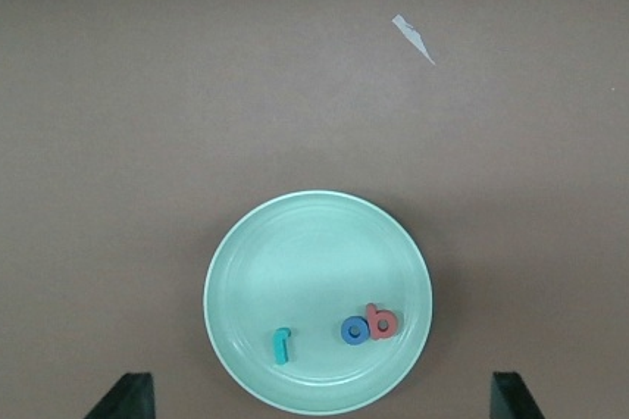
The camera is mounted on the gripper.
the round mint-green plate - width - 197 millimeters
distance from camera to the paper scrap - 503 millimeters
